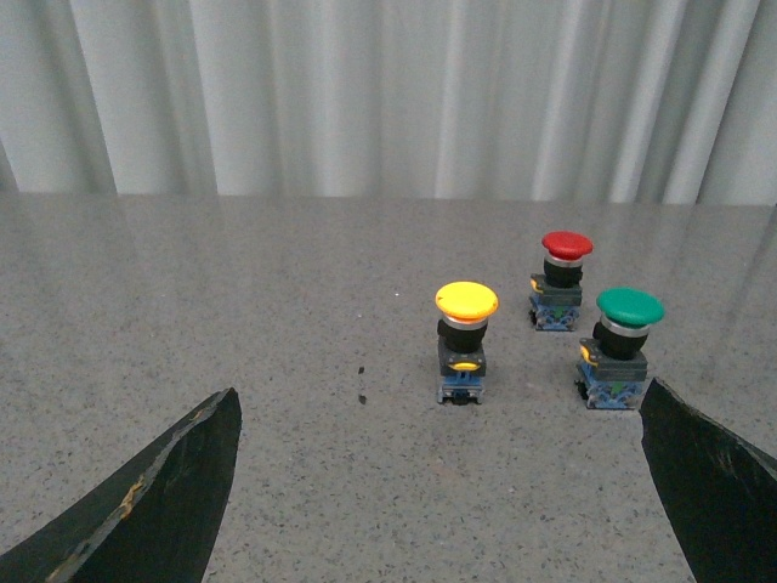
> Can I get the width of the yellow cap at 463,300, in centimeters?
4 cm
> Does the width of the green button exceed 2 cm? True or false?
true
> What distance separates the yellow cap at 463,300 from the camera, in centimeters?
29 cm
